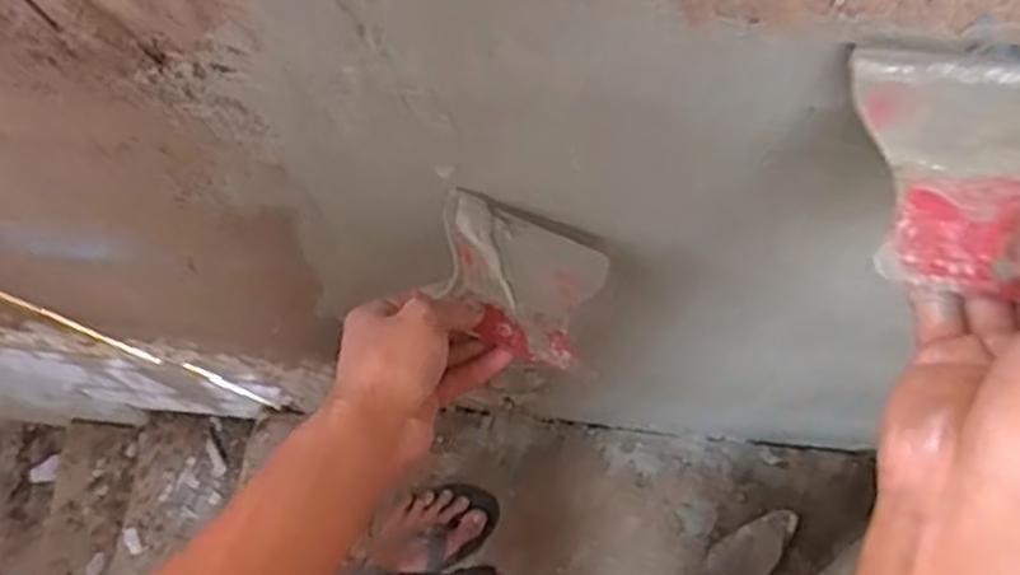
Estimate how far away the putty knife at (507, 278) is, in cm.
62.3
